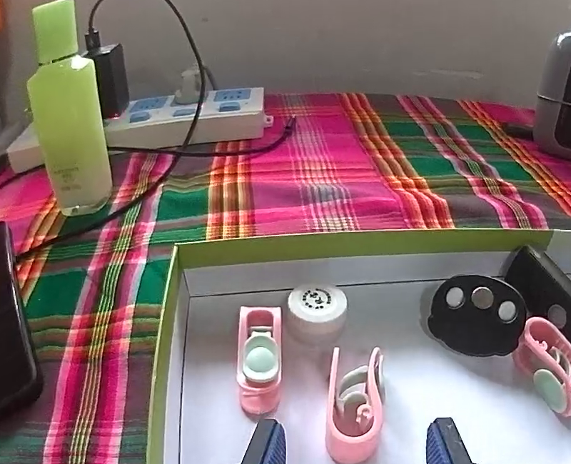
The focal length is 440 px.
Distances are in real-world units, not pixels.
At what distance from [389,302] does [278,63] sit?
0.415m

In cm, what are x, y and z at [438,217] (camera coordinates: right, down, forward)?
(10.1, -1.2, 28.1)

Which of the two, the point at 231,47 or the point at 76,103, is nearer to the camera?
the point at 76,103

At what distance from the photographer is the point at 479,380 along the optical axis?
0.583 ft

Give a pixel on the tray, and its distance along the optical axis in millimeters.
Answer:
(163, 377), 153 millimeters

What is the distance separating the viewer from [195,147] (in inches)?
14.82

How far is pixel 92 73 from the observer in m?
0.269

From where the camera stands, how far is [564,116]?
1.149 ft

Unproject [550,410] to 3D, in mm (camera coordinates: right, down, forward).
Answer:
(120, 78, 161)

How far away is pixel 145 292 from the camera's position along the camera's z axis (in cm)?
23.0

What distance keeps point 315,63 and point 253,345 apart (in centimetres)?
45.9

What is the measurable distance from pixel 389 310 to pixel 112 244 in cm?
17.7

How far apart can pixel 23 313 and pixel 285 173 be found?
0.206m

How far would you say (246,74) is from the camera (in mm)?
543

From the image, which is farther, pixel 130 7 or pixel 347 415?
pixel 130 7

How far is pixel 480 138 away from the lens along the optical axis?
1.320 ft

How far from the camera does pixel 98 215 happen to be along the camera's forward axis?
0.301 m

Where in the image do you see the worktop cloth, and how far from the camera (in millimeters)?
(427,170), 341 millimeters
